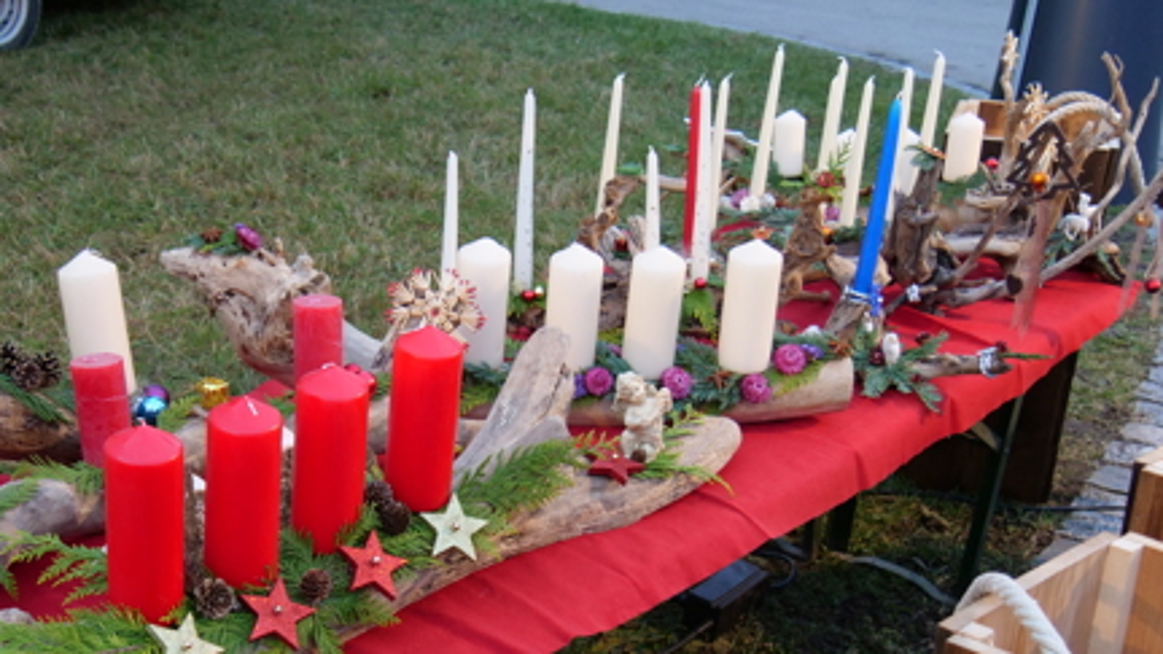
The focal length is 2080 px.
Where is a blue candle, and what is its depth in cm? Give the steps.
Pixel: (878, 208)
Edges: (862, 294), (900, 98)
Span in pixels = √((900 − 862)² + (294 − 98)²) = 200 px
Actual span ≈ 21.9 cm
Depth = focal length × actual span ÷ span in pixels = 2080 × 21.9 ÷ 200 = 227.8 cm
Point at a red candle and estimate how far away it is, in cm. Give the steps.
Pixel: (144, 520)
Edges: (141, 426), (149, 620)
Span in pixels = √((149 − 141)² + (620 − 426)²) = 194 px
Actual span ≈ 15.0 cm
Depth = focal length × actual span ÷ span in pixels = 2080 × 15.0 ÷ 194 = 160.8 cm
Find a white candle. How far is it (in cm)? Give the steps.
Pixel: (526, 195)
Edges: (520, 289), (529, 90)
Span in pixels = √((529 − 520)² + (289 − 90)²) = 199 px
Actual span ≈ 21.7 cm
Depth = focal length × actual span ÷ span in pixels = 2080 × 21.7 ÷ 199 = 226.8 cm
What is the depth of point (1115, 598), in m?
1.837
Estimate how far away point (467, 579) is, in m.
1.907
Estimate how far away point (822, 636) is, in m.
3.002
